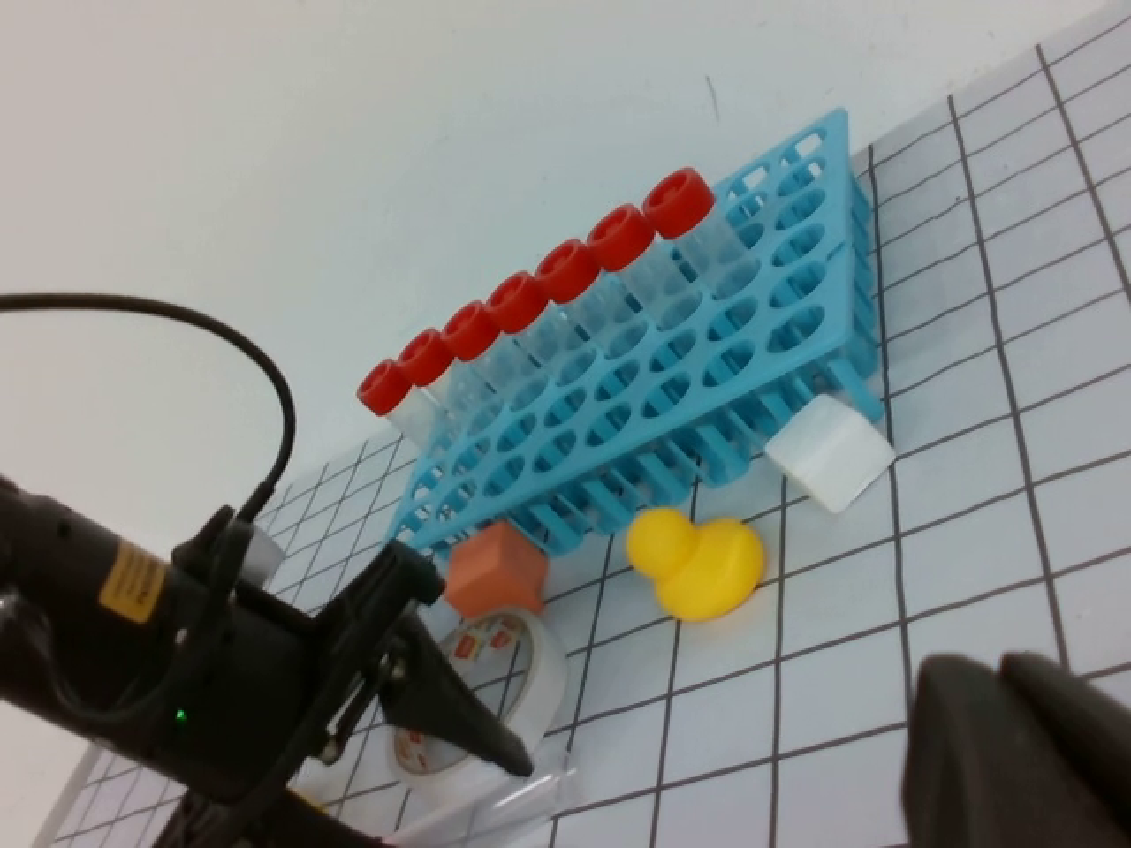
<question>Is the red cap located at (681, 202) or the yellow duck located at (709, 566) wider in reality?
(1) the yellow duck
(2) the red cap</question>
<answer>1</answer>
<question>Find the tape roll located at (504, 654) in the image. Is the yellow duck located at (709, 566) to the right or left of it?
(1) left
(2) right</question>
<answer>2</answer>
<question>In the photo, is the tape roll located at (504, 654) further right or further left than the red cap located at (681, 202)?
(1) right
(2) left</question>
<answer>2</answer>
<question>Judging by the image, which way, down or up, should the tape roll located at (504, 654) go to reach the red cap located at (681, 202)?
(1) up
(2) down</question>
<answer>1</answer>
